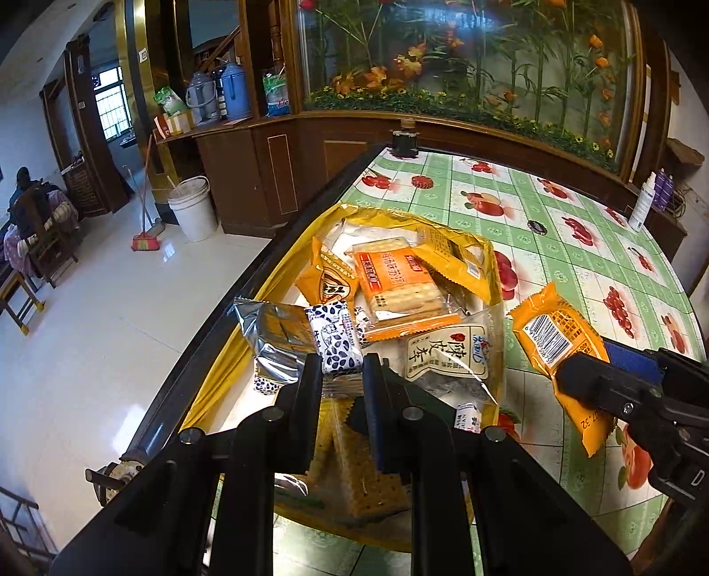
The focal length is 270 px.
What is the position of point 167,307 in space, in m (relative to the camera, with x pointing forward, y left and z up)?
(1.298, 0.962, -0.091)

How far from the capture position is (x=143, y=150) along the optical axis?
148.8cm

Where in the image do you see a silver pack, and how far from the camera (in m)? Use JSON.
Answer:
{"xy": [275, 341], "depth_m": 0.150}

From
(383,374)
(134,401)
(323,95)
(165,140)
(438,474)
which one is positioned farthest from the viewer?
(165,140)

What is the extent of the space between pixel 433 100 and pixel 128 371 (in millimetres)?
1977

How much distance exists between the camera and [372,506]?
0.12m

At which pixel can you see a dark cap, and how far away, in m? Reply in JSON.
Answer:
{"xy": [537, 226], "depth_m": 0.349}

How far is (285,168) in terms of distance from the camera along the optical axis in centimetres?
137.5

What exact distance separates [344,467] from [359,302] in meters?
0.14

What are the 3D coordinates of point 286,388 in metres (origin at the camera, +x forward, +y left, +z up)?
(0.096, 0.021, -0.037)

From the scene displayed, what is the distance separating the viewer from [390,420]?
76mm

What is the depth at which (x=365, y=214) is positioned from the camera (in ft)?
1.00

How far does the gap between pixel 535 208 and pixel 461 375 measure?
0.43 metres

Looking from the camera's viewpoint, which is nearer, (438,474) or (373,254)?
(438,474)

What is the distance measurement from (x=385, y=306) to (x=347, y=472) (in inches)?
4.53

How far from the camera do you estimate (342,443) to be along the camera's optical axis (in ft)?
0.46

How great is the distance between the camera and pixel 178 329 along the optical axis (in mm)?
1189

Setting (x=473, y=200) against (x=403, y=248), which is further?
(x=473, y=200)

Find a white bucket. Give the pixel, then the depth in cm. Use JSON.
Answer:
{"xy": [193, 208], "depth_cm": 153.9}

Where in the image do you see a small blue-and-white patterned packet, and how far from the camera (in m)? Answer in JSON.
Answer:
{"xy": [336, 341], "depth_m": 0.121}

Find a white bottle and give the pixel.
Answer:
(643, 208)

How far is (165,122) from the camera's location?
1265 mm

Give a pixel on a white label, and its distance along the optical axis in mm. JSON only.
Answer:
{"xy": [448, 355], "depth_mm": 168}
